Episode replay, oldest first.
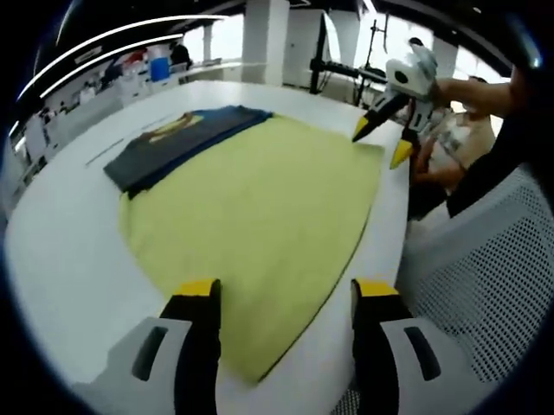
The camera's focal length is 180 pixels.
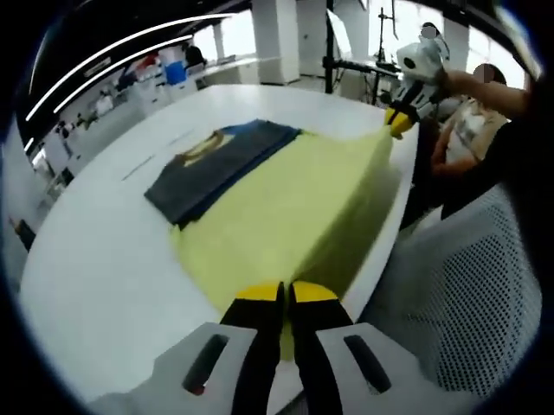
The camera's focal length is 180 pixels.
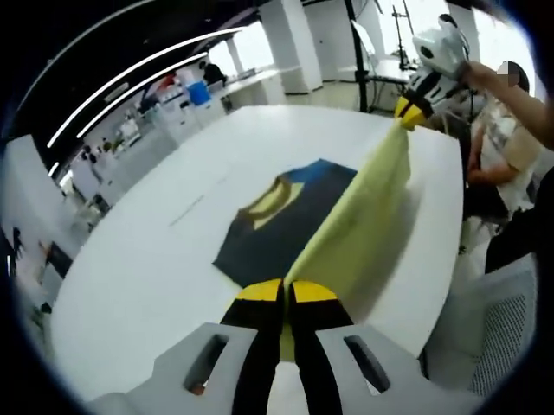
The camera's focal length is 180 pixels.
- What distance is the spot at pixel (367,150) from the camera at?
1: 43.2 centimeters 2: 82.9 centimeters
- 1
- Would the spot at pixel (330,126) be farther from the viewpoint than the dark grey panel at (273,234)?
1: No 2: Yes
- 2
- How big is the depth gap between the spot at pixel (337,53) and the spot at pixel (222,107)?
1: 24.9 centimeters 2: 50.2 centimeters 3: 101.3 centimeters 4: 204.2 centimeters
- 3
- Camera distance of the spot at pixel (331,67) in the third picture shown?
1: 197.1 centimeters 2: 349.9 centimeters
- 2
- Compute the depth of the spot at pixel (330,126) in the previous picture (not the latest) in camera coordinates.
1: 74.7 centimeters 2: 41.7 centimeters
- 2
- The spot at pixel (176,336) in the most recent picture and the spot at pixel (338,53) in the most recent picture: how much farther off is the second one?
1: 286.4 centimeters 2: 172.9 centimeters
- 1
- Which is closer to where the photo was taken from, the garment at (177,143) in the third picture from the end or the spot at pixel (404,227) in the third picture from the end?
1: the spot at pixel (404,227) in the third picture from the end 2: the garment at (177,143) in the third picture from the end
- 1
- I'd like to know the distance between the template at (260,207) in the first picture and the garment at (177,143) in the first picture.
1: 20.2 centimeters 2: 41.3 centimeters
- 1
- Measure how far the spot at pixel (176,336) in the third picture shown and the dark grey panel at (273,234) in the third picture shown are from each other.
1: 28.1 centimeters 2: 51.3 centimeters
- 1
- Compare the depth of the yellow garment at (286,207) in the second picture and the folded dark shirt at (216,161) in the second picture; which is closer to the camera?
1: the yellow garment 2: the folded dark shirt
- 1
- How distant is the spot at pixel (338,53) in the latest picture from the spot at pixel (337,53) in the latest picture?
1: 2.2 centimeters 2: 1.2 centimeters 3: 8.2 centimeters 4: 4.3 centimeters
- 1
